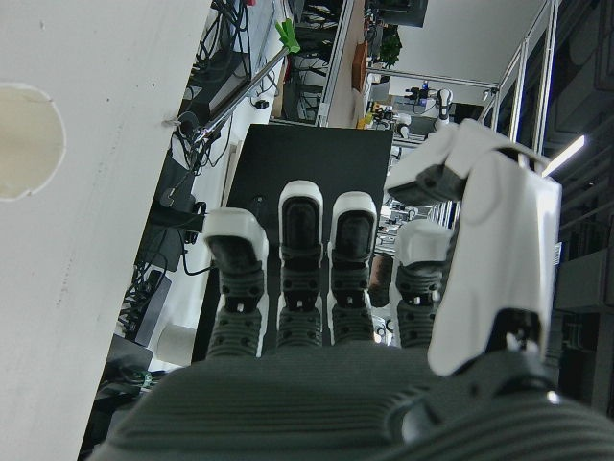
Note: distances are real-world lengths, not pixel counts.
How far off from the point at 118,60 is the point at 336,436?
22.56 inches

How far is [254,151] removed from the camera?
3.160 ft

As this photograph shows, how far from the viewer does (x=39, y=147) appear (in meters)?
0.312

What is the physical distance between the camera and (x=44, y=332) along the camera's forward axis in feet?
1.634

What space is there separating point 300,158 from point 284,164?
0.036 metres

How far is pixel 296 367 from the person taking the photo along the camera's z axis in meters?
0.102

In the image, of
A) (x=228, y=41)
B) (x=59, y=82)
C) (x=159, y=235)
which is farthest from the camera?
(x=228, y=41)

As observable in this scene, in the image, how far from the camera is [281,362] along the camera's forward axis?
104 mm

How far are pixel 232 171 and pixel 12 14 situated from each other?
79.0 centimetres

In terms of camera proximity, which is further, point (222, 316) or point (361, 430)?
point (222, 316)

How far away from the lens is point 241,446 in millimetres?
79

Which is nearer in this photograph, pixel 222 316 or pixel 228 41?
pixel 222 316

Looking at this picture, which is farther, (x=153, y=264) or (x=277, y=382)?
(x=153, y=264)

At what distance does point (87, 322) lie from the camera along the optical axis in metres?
0.572

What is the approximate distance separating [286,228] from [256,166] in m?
0.768

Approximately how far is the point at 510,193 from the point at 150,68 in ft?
2.015

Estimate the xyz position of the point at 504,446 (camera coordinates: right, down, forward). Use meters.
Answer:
(0.031, 0.033, 0.069)

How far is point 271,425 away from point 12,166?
304 millimetres

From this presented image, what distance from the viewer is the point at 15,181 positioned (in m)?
0.296

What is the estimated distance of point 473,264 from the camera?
0.095 meters

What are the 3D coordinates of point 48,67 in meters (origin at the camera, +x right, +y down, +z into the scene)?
(-0.257, -0.164, 0.438)

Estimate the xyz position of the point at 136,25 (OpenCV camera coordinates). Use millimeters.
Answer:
(-217, -264, 563)

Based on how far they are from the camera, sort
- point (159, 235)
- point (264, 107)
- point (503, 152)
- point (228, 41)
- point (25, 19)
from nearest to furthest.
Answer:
point (503, 152) → point (25, 19) → point (159, 235) → point (228, 41) → point (264, 107)
